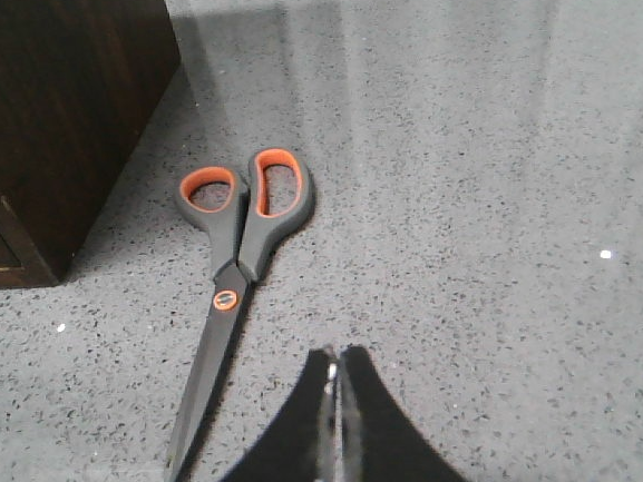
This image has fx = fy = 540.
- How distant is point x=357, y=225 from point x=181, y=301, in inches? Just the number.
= 3.8
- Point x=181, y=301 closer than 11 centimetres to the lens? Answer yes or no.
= No.
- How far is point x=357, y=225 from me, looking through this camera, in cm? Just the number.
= 28.8
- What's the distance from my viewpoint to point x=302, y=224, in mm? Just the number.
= 294
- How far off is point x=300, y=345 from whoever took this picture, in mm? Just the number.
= 235
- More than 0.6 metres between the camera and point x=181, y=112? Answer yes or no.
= No.
